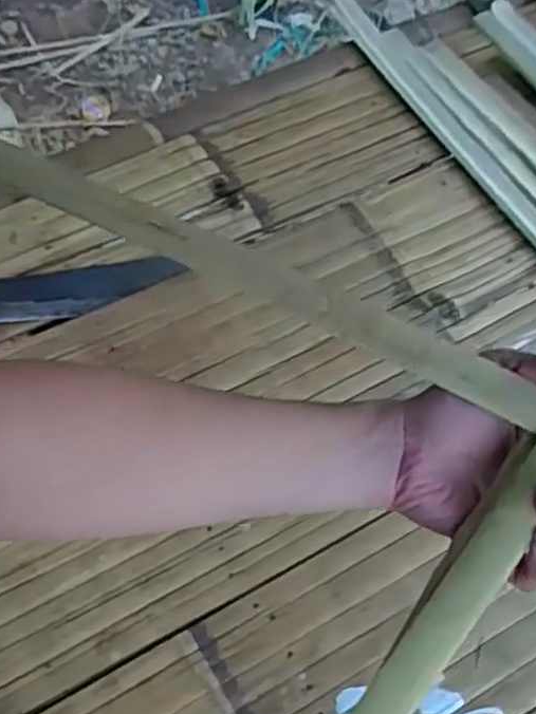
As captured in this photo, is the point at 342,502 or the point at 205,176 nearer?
the point at 342,502

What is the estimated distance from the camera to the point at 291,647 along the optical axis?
19.75 inches

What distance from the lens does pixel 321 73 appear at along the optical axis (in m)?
0.837

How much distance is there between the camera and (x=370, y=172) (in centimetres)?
76.8

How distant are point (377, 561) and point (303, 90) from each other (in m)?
0.512

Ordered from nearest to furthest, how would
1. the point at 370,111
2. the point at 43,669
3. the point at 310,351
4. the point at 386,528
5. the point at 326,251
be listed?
the point at 43,669 → the point at 386,528 → the point at 310,351 → the point at 326,251 → the point at 370,111

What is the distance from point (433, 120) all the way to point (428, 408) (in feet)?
1.595

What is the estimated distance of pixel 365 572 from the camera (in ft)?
1.768

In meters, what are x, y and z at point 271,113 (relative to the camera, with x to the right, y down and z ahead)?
(0.002, -0.241, 0.801)

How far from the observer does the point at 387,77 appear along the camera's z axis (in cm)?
83.1

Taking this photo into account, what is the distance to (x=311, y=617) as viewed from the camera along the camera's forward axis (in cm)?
51.6

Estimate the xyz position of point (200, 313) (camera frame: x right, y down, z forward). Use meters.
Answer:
(-0.060, -0.035, 0.651)

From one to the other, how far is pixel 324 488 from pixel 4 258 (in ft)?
1.372

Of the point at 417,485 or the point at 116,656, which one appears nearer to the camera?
the point at 417,485

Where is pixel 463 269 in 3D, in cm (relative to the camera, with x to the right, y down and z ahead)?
(18.1, -7.6, 70.4)

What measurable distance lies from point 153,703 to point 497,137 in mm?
641

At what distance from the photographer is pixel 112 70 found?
187.4cm

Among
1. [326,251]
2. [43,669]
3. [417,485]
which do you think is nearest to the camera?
[417,485]

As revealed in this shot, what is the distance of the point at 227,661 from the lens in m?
0.492

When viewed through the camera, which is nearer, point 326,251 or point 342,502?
point 342,502

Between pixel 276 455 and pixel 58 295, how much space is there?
0.339 meters

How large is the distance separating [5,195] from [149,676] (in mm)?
461

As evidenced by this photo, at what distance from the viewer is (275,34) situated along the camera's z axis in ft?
6.569
